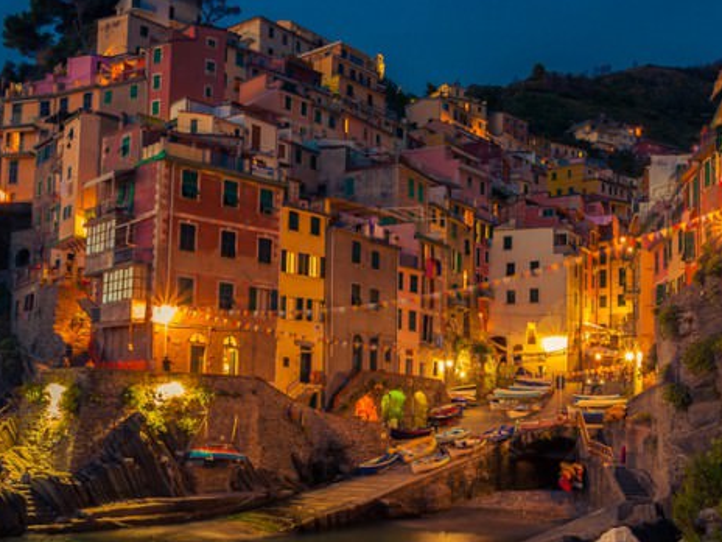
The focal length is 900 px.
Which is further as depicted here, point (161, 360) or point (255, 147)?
point (255, 147)

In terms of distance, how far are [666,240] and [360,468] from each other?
22.5 metres

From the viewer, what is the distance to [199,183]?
4917 centimetres

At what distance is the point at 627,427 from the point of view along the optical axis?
38.3 m

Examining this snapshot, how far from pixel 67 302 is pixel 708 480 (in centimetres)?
4814

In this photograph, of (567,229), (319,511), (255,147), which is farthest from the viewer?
(567,229)

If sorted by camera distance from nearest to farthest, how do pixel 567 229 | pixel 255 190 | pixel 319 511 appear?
pixel 319 511 < pixel 255 190 < pixel 567 229

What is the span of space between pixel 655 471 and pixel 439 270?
36.5 metres

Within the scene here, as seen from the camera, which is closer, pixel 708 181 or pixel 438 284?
pixel 708 181

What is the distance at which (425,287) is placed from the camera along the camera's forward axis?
210ft

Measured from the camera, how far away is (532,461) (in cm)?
5335

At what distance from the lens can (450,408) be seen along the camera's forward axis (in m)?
58.1

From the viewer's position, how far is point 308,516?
3968 cm

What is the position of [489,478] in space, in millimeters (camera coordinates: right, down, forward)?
(7147, 11567, 49370)

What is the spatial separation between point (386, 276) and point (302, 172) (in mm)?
13554

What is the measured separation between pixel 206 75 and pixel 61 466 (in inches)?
1830

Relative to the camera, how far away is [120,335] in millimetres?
48401

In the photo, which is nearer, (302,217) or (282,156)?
(302,217)

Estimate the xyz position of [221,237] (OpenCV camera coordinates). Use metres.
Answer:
(-7.61, -1.82, 49.77)

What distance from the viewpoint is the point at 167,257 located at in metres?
47.3

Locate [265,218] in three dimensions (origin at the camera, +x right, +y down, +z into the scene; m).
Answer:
(-5.46, -2.97, 51.90)

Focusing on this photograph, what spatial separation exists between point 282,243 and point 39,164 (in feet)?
92.1

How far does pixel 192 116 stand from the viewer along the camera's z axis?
62.4 metres
